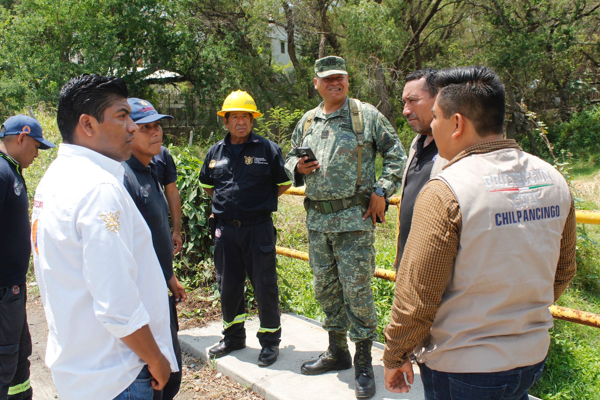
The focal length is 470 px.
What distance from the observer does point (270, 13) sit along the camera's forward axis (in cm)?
2036

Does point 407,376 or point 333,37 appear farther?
point 333,37

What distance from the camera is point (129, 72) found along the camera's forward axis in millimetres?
23734

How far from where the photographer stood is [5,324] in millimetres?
3049

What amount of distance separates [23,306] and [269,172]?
202cm

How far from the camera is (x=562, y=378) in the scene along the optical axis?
3242mm

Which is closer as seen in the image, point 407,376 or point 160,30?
point 407,376

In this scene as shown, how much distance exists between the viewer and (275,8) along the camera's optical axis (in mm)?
20016

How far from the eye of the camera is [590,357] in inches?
133

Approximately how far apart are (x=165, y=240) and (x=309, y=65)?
74.8 ft

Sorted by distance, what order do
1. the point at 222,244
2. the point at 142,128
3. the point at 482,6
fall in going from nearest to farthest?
the point at 142,128, the point at 222,244, the point at 482,6

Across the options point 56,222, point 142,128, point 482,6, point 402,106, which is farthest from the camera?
point 402,106

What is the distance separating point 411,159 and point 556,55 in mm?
15345

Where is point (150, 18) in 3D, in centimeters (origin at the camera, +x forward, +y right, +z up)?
(2380, -754, 917)

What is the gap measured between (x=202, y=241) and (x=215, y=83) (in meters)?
20.6

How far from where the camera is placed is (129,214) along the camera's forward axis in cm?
175

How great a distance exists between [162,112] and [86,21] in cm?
602

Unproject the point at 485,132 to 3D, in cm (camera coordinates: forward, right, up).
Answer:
(177, 70, 25)

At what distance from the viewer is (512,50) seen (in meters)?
15.4

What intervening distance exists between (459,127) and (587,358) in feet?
8.41

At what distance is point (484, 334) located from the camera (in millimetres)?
1693

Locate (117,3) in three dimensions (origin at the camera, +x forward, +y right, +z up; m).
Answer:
(22.67, -8.77, 9.42)

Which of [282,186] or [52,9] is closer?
[282,186]
